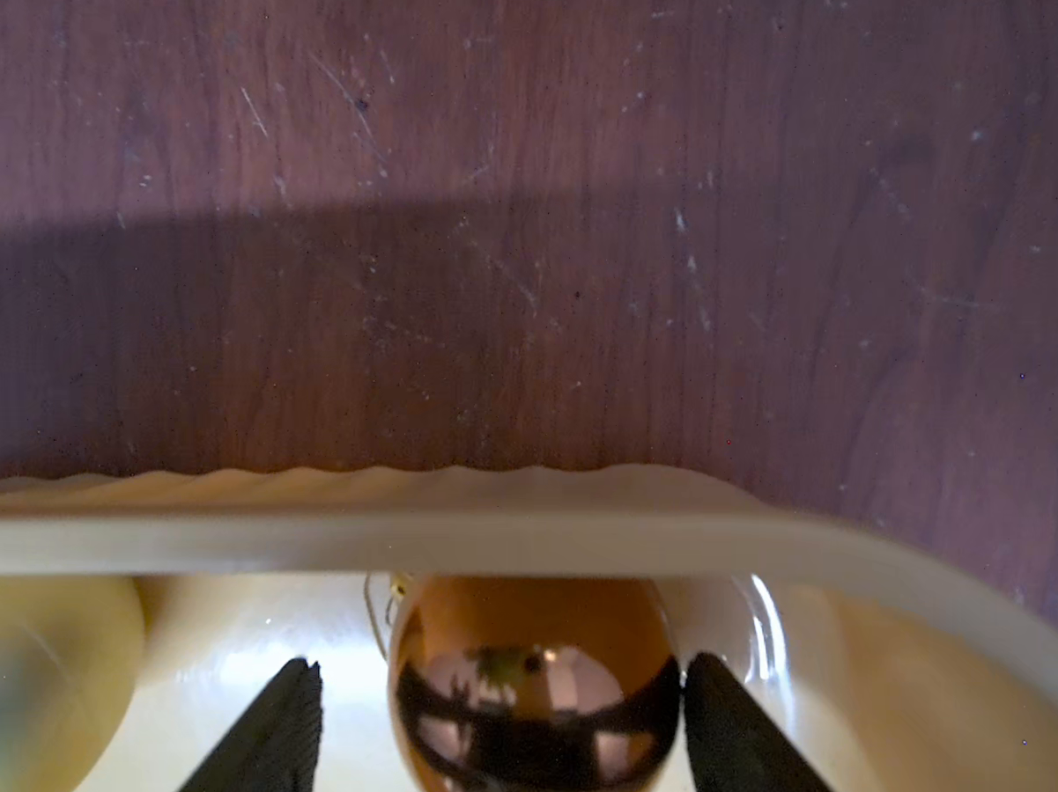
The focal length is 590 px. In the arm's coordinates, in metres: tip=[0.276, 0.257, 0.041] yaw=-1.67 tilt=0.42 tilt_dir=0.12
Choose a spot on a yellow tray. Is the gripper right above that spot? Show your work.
Yellow tray: pixel (329, 547)
Spot straight below the gripper: (508, 693)
Offset right in the image: about -0.015 m
Offset up in the image: about 0.034 m
Image right, in the arm's axes = (cos(yaw), sin(yaw)) = (cos(-1.67), sin(-1.67)) = (-0.099, -0.995)
Image up, in the arm's axes = (-sin(yaw), cos(yaw)) = (0.995, -0.099)
Move = offset right * image right + offset up * image up = -0.015 * (-0.099, -0.995) + 0.034 * (0.995, -0.099) = (0.035, 0.012) m
Goal = tip + move = (0.276, 0.257) + (0.035, 0.012) = (0.311, 0.269) m
Distance to move = sqrt(0.035^2 + 0.012^2) = 0.037 m
Lined up (within 0.02 m)? 0.037 >= 0.02, so no
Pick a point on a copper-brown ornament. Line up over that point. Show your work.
Copper-brown ornament: pixel (536, 715)
Spot straight below the gripper: (508, 693)
Offset right in the image: about 0.005 m
Offset up in the image: about 0.009 m (measured parallel to the ground, though from here the point appears below the landing spot)
Image right, in the arm's axes = (cos(yaw), sin(yaw)) = (cos(-1.67), sin(-1.67)) = (-0.099, -0.995)
Image up, in the arm's axes = (-sin(yaw), cos(yaw)) = (0.995, -0.099)
Move = offset right * image right + offset up * image up = 0.005 * (-0.099, -0.995) + 0.009 * (0.995, -0.099) = (0.008, -0.006) m
Goal = tip + move = (0.276, 0.257) + (0.008, -0.006) = (0.284, 0.251) m
Distance to move = sqrt(0.008^2 + (-0.006)^2) = 0.010 m
Lined up to begin with (within 0.02 m)? 0.010 < 0.02, so yes
